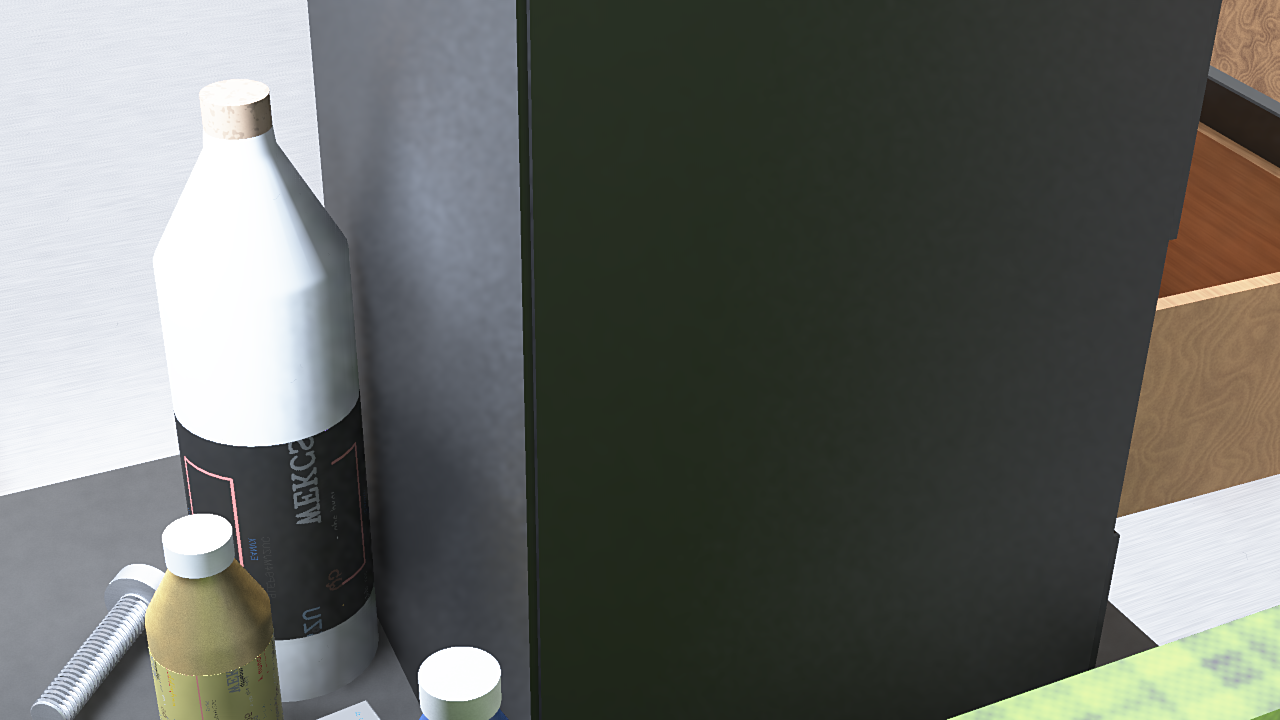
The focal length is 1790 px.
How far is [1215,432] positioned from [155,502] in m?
0.597

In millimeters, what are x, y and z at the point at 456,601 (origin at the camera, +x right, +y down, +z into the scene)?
(-80, 106, 785)

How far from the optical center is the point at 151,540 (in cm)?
101.7

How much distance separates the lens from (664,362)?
64.3 centimetres

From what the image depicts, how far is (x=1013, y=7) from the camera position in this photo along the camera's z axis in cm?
62.9

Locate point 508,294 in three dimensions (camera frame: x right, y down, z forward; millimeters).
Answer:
(-46, -23, 622)

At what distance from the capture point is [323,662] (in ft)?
2.947

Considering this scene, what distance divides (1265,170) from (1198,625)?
136.4cm

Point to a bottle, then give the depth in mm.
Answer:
[211, 630], 786 mm

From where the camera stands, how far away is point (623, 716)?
722 millimetres

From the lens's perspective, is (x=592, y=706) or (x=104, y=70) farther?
(x=104, y=70)

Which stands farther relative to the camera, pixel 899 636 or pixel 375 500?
pixel 375 500

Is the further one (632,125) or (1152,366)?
(1152,366)

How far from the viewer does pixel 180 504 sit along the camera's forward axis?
1047mm

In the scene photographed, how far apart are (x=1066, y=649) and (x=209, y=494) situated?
405mm

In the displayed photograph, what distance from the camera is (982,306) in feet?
2.273

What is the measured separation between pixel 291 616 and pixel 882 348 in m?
0.352

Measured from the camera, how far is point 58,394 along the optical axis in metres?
2.518
